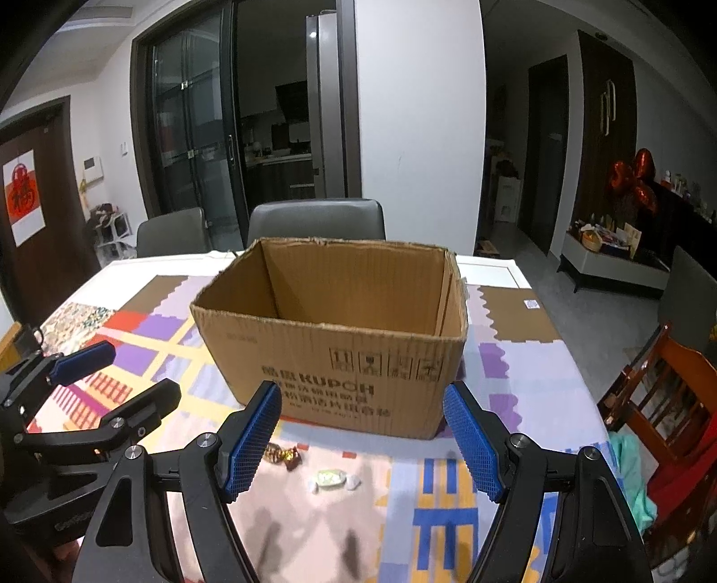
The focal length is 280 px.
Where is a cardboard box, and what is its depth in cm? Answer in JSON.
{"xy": [384, 320], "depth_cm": 35.4}
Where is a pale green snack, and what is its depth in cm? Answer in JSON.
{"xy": [327, 478], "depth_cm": 22.4}
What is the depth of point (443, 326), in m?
0.28
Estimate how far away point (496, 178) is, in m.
2.85
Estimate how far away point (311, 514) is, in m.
0.20
